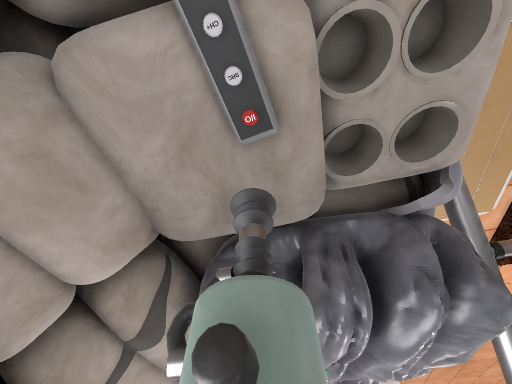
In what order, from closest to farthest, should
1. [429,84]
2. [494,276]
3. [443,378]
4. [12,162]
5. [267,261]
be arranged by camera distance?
[267,261], [12,162], [429,84], [494,276], [443,378]

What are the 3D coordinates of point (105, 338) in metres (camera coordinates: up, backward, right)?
(-0.237, -0.375, -0.244)

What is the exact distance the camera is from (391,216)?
375mm

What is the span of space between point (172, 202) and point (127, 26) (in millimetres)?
195

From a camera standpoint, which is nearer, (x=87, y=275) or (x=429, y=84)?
(x=429, y=84)

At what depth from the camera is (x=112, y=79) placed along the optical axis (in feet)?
0.733

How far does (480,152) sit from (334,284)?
88.5 centimetres

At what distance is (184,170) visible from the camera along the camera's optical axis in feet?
0.934

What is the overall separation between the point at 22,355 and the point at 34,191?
0.825 ft

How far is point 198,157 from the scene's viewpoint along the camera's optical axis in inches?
10.80

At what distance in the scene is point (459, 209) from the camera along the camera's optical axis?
50.4cm

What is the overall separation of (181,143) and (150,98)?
0.054 m

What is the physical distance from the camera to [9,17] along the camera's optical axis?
1.122ft

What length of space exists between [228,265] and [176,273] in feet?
0.422

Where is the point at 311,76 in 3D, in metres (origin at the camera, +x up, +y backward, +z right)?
(0.115, -0.230, 0.055)

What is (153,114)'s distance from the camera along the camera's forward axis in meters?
0.243

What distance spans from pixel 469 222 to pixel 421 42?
400 mm

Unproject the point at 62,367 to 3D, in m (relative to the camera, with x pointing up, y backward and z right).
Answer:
(-0.250, -0.330, -0.276)

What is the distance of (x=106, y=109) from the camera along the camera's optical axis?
0.240 m

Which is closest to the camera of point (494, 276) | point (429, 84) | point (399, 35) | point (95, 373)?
point (399, 35)

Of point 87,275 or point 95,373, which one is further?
point 95,373

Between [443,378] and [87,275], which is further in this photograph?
[443,378]

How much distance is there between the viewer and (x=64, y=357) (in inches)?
13.07
